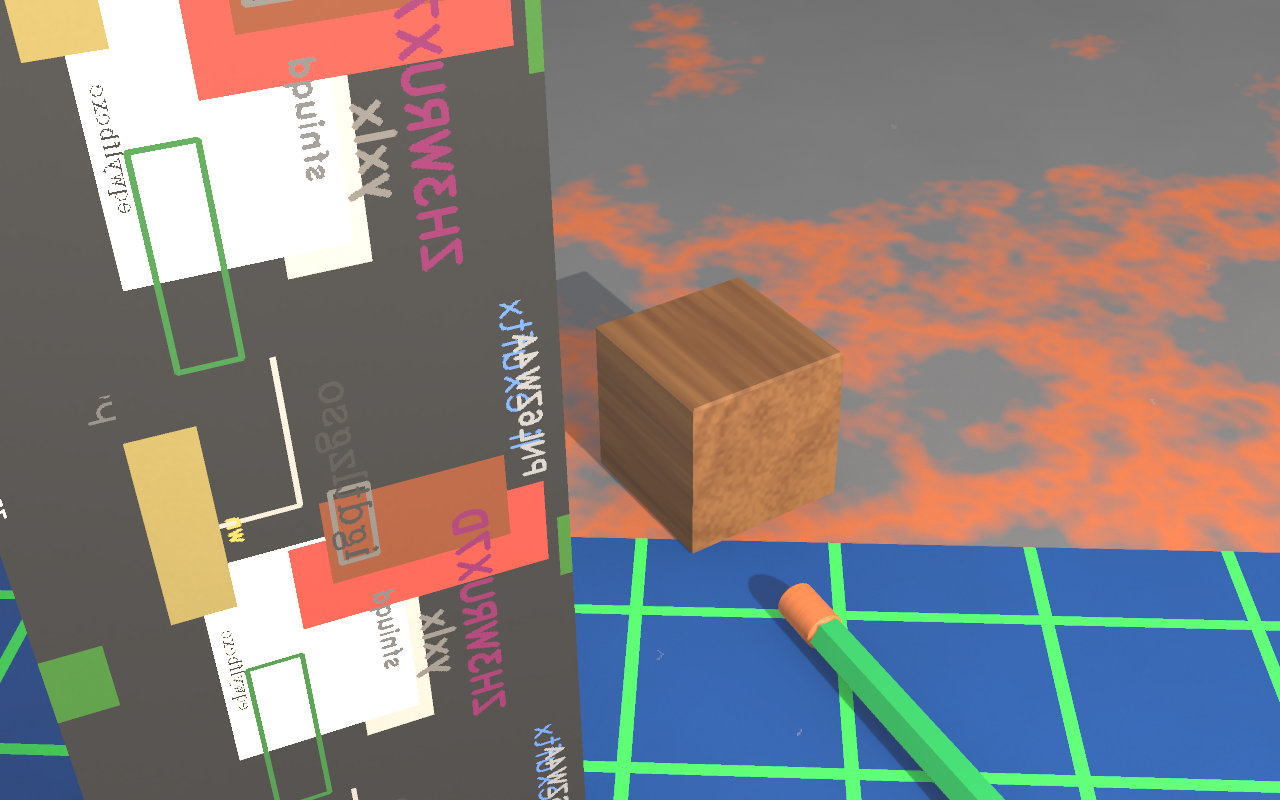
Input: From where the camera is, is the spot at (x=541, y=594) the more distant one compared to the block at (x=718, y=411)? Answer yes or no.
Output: No
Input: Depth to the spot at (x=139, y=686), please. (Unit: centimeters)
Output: 19.3
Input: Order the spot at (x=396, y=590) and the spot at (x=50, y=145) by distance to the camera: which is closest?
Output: spot at (x=50, y=145)
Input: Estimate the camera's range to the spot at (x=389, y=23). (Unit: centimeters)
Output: 15.9
